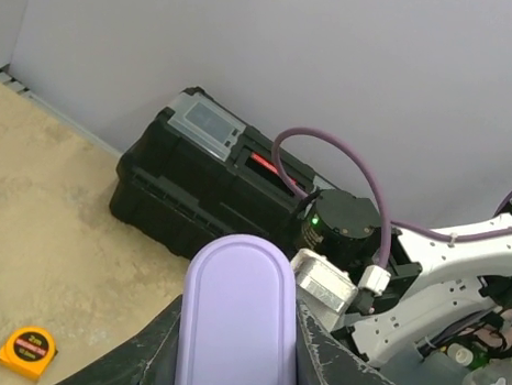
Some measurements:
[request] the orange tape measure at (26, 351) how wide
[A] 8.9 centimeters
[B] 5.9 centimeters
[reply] [B]
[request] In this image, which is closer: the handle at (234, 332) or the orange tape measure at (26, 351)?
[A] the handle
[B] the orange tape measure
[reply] [A]
